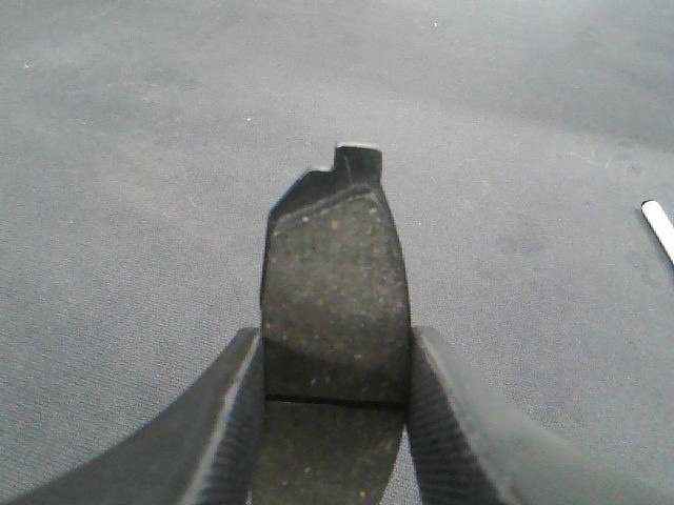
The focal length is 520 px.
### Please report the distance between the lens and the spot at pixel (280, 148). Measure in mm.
545 millimeters

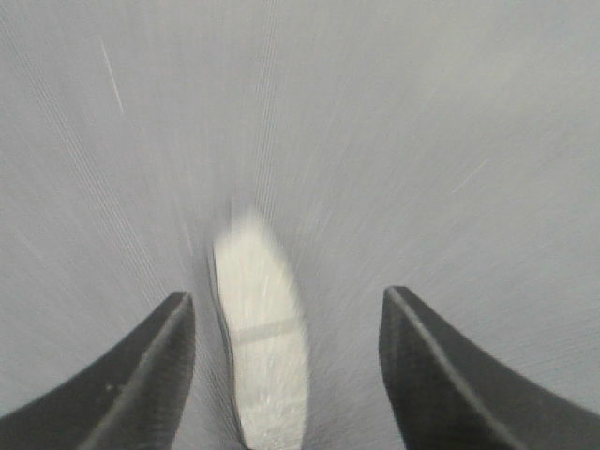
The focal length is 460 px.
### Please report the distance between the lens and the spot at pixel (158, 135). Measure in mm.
248 millimeters

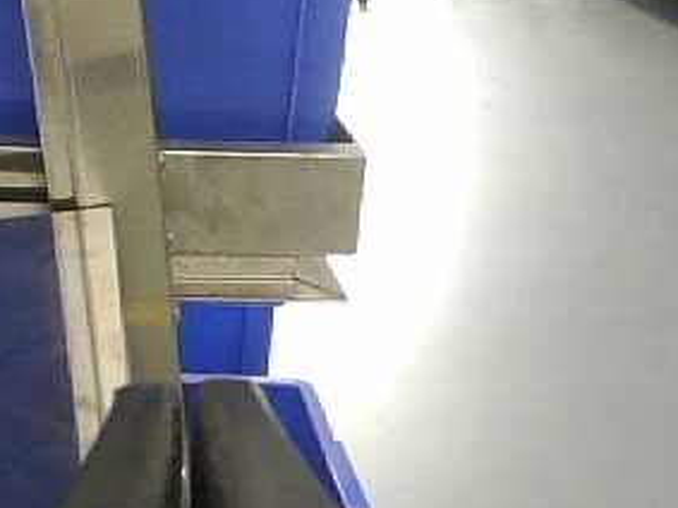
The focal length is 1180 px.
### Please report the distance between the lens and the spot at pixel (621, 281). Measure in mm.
2093 millimeters

